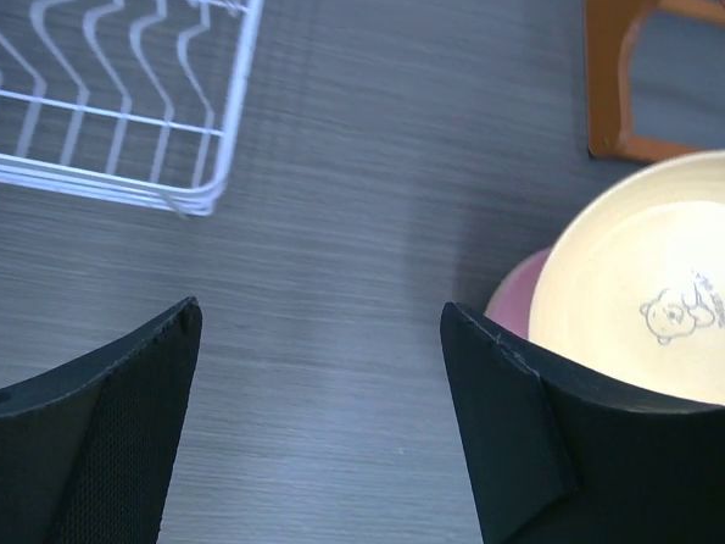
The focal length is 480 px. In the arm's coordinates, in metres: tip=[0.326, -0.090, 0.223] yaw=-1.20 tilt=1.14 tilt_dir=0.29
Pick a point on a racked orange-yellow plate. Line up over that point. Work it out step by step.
Racked orange-yellow plate: at (629, 299)
Going straight down, the gripper lands at: (277, 351)
Offset right in the image ≈ 0.200 m
Offset up in the image ≈ 0.025 m
Image right, in the arm's axes = (cos(yaw), sin(yaw)) = (cos(-1.20), sin(-1.20)) = (0.362, -0.932)
Image up, in the arm's axes = (-sin(yaw), cos(yaw)) = (0.932, 0.362)
Move = offset right × image right + offset up × image up = 0.200 × (0.362, -0.932) + 0.025 × (0.932, 0.362) = (0.096, -0.177) m
New position = tip + move = (0.326, -0.090) + (0.096, -0.177) = (0.422, -0.267) m
Length of the move = √(0.096² + (-0.177)²) = 0.201 m
Lined up already (within 0.02 m)? 0.201 ≥ 0.02, so no
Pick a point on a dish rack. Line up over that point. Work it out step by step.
Dish rack: at (79, 93)
Going straight down, the gripper lands at: (277, 351)
Offset right in the image ≈ -0.157 m
Offset up in the image ≈ 0.190 m
Image right, in the arm's axes = (cos(yaw), sin(yaw)) = (cos(-1.20), sin(-1.20)) = (0.362, -0.932)
Image up, in the arm's axes = (-sin(yaw), cos(yaw)) = (0.932, 0.362)
Move = offset right × image right + offset up × image up = -0.157 × (0.362, -0.932) + 0.190 × (0.932, 0.362) = (0.120, 0.215) m
New position = tip + move = (0.326, -0.090) + (0.120, 0.215) = (0.446, 0.125) m
Length of the move = √(0.120² + 0.215²) = 0.246 m
Lined up already (within 0.02 m)? 0.246 ≥ 0.02, so no
